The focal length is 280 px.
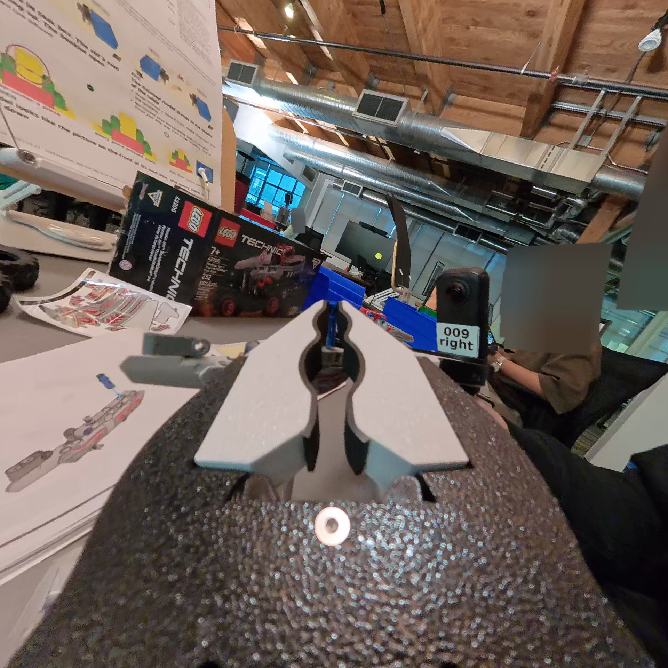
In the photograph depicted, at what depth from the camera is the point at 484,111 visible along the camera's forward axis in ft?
11.94

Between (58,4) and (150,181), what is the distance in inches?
7.88

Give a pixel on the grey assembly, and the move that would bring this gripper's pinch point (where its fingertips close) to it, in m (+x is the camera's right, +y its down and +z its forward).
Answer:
[170, 358], offset (-0.064, 0.024, -0.043)

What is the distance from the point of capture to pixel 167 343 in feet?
0.36

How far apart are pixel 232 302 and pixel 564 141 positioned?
15.223 feet

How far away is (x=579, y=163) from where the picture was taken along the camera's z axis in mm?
2885

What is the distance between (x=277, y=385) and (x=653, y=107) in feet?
15.41

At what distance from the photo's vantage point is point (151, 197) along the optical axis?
12.23 inches

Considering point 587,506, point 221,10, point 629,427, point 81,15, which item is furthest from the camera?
point 221,10

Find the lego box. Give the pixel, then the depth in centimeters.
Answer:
[203, 253], 33.6 centimeters

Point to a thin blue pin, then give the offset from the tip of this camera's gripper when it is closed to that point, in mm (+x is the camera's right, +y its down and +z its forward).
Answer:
(331,323), offset (-1, 10, -19)

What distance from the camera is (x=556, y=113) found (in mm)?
3264

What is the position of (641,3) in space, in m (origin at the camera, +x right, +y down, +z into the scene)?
(2.271, -2.444, 2.071)

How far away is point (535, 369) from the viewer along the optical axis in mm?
1103

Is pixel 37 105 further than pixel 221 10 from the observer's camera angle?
No

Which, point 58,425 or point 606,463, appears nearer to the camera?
point 58,425

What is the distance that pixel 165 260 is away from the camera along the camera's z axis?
1.091 ft

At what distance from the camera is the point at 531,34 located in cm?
263.4

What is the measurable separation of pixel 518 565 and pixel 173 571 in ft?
0.18

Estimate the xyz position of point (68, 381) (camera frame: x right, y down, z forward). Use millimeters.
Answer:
(-167, 30, 176)
